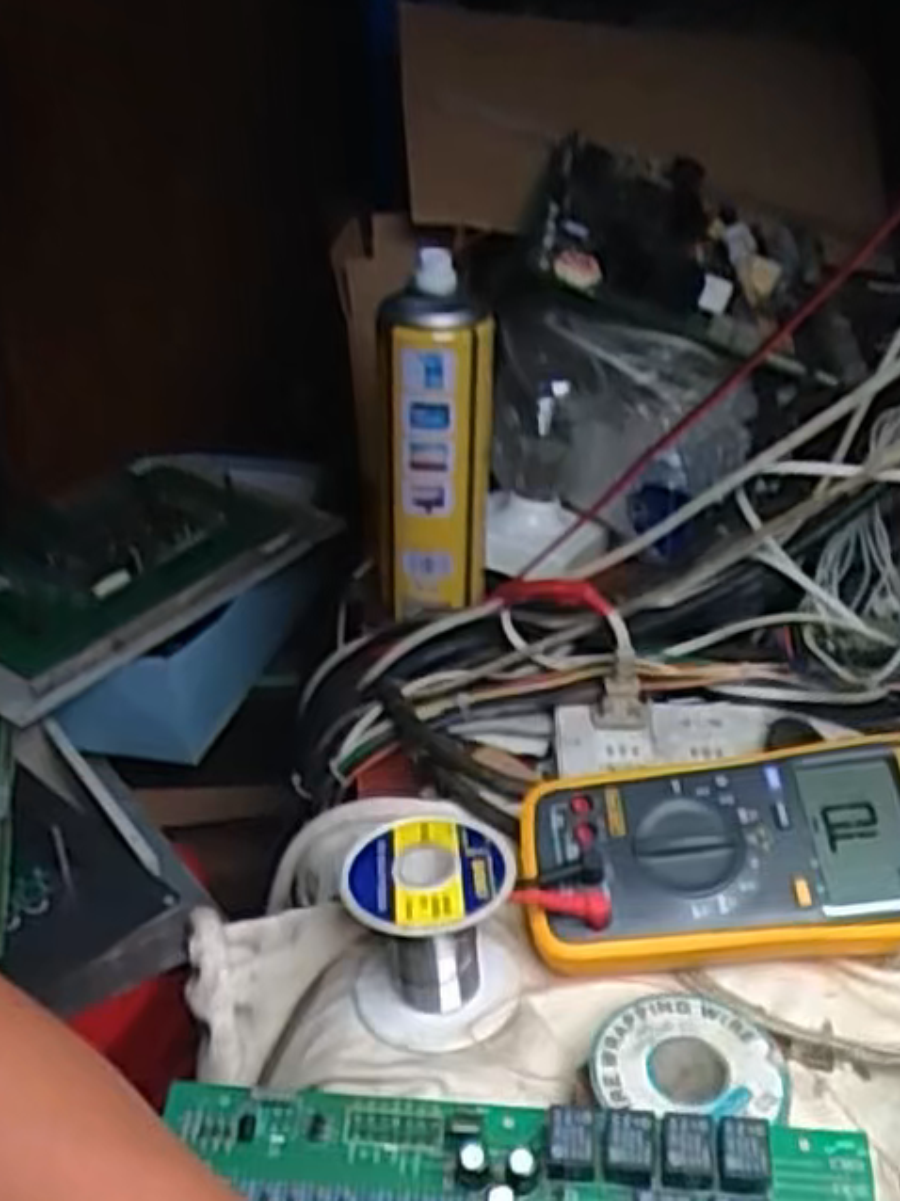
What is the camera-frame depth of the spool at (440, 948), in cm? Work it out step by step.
Edges: (429, 814), (429, 1053)
Physical size across the view ≈ 9.2 cm
Size in pixels = 1053 - 814 = 239 px
Focal length ≈ 1240 px
Distance = focal length · physical size / size in pixels = 1240 · 9.2 / 239 = 47.7 cm
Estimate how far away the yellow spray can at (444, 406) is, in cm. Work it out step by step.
Edges: (434, 243), (434, 611)
Physical size across the view ≈ 21.2 cm
Size in pixels = 611 - 243 = 368 px
Distance = focal length · physical size / size in pixels = 1240 · 21.2 / 368 = 71.4 cm
